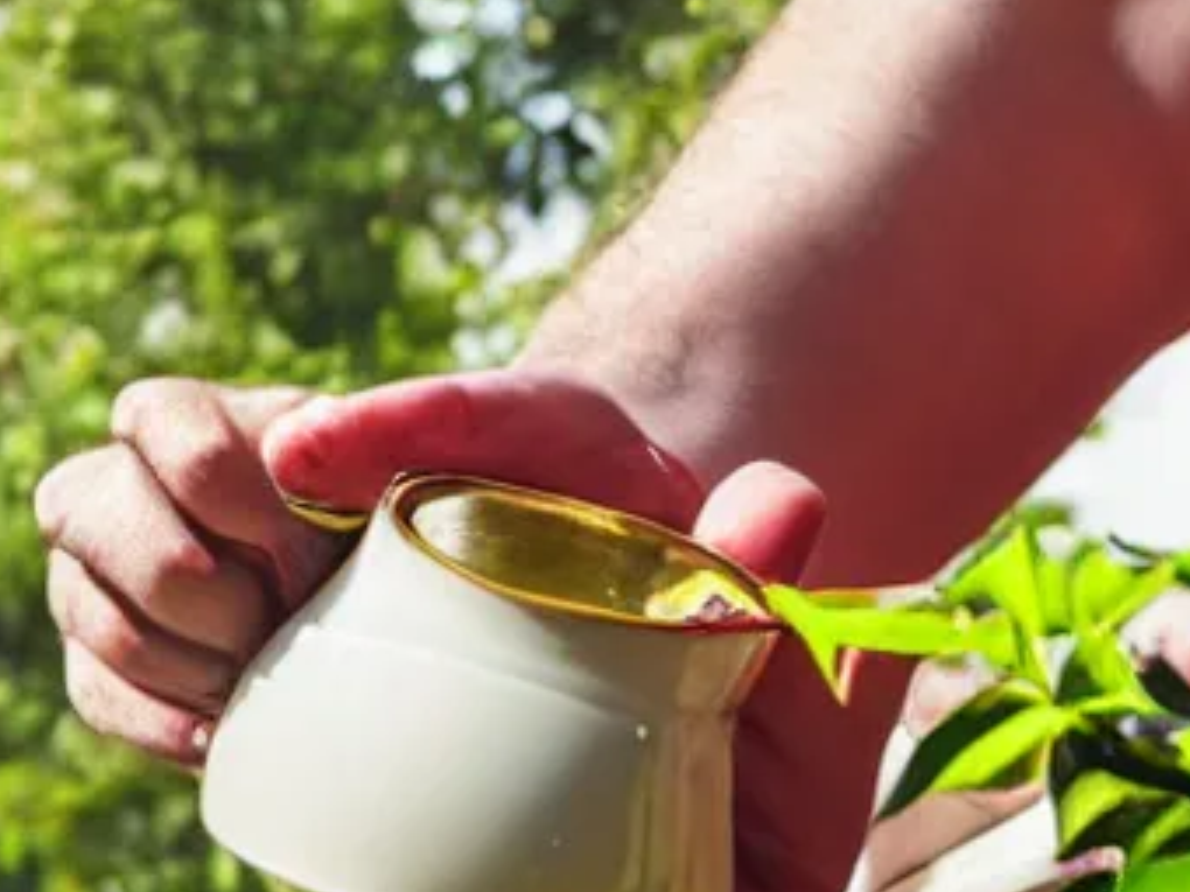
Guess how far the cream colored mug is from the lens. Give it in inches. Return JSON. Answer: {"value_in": 29.7}
